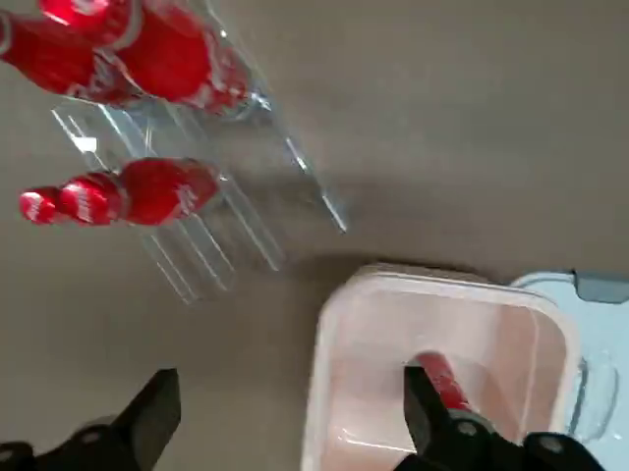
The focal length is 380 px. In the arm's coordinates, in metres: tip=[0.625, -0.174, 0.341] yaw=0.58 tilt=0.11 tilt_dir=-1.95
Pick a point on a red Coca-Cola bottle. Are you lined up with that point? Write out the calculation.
Red Coca-Cola bottle: pixel (153, 191)
Spot straight below the gripper: (334, 232)
Gap right in the picture ≈ -0.116 m
Gap up in the picture ≈ 0.066 m
Picture right, in the arm's axes = (cos(yaw), sin(yaw)) = (cos(0.58), sin(0.58)) = (0.836, 0.548)
Picture up, in the arm's axes = (-sin(yaw), cos(yaw)) = (-0.548, 0.836)
Move = gap right * picture right + gap up * picture up = -0.116 * (0.836, 0.548) + 0.066 * (-0.548, 0.836) = (-0.133, -0.008) m
Goal = tip + move = (0.625, -0.174) + (-0.133, -0.008) = (0.492, -0.182) m
Distance to move = sqrt((-0.133)^2 + (-0.008)^2) = 0.133 m
Lined up (within 0.02 m)? 0.133 >= 0.02, so no
